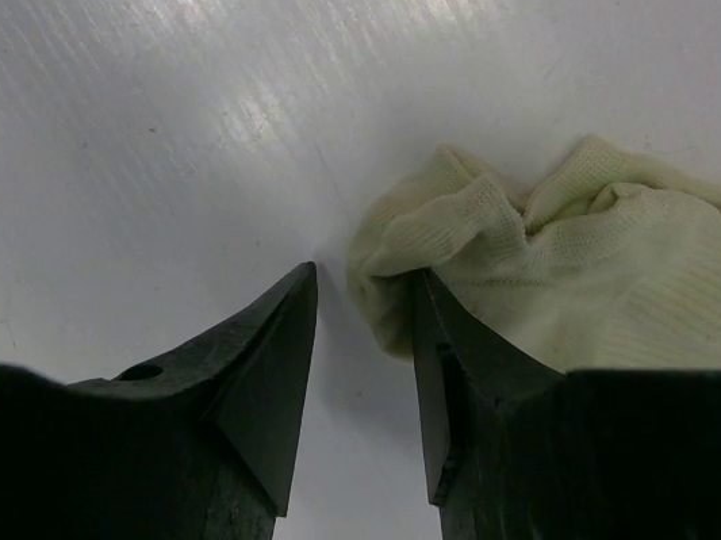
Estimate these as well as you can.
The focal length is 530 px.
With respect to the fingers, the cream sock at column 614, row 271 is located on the right.
